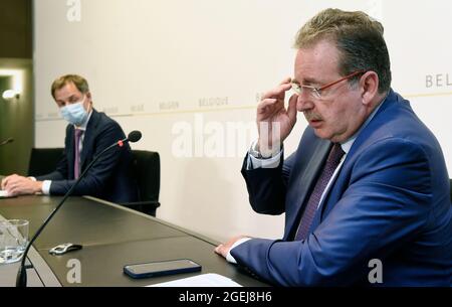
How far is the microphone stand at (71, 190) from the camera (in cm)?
95.8
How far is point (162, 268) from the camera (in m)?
1.09
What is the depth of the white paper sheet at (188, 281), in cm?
100.1
